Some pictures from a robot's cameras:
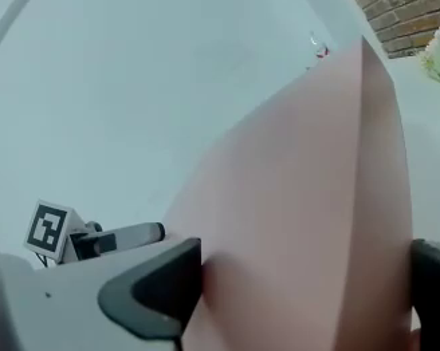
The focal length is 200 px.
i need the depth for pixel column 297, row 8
25.6 in
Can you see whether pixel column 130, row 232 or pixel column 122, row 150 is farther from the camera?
pixel column 122, row 150
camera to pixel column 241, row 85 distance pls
33.4 in
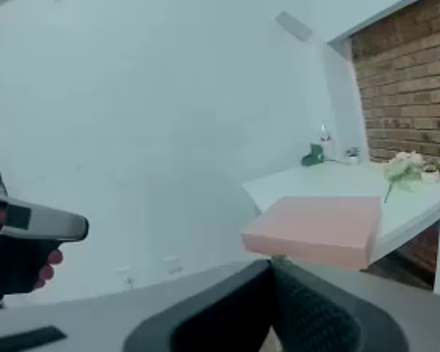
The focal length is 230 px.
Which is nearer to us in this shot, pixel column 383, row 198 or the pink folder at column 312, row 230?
the pink folder at column 312, row 230
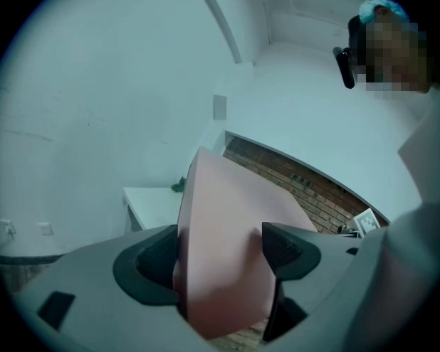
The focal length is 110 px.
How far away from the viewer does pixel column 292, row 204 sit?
6.2 in
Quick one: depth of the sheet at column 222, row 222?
3.5 in
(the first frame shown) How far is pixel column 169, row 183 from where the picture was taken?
40.1 in
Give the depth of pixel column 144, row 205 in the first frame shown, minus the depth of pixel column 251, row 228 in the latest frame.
38.1 in
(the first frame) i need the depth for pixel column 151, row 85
34.4 in
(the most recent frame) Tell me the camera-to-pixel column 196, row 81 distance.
25.3 in
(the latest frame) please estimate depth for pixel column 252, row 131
35.4 in
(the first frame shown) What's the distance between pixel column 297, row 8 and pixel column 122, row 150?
39.4 in
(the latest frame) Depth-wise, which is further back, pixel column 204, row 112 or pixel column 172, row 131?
pixel column 204, row 112
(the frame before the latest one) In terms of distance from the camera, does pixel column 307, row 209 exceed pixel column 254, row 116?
no
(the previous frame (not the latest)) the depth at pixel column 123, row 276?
53.6 in
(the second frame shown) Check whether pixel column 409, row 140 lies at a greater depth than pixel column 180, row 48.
no
